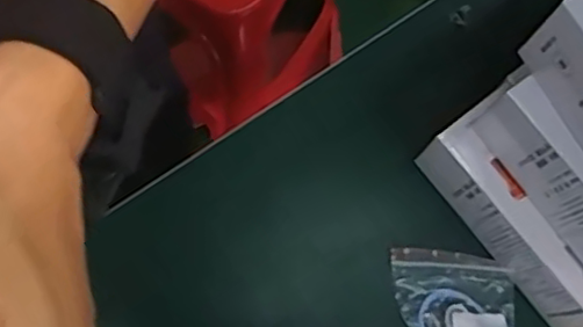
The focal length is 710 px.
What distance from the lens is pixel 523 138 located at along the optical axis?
497 millimetres

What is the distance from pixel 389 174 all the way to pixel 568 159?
0.167 meters

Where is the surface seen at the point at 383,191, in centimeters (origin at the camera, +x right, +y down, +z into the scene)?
(7.4, 2.1, 57.7)

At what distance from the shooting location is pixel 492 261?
0.545m

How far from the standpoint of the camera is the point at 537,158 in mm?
455

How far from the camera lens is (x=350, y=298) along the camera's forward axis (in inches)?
21.46

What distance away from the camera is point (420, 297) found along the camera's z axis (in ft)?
1.797

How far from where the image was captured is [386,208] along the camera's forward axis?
0.570 metres

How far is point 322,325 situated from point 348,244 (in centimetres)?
6.5

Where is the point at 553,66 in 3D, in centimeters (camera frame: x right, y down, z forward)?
(15.4, -5.8, 42.0)

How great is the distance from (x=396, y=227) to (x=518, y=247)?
9.3cm

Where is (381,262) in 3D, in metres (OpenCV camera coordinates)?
(0.068, 0.073, 0.554)

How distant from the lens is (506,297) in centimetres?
54.2

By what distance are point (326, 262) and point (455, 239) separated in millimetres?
99

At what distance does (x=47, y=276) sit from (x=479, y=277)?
0.403m

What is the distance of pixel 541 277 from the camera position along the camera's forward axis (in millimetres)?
510

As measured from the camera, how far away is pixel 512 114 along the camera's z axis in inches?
19.78
